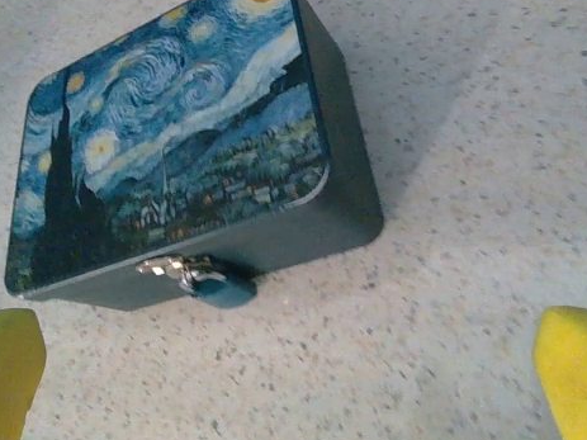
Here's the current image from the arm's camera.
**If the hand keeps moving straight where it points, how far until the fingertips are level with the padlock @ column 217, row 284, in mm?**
117 mm.

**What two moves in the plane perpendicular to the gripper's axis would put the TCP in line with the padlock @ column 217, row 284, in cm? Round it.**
3 cm left, 9 cm down.

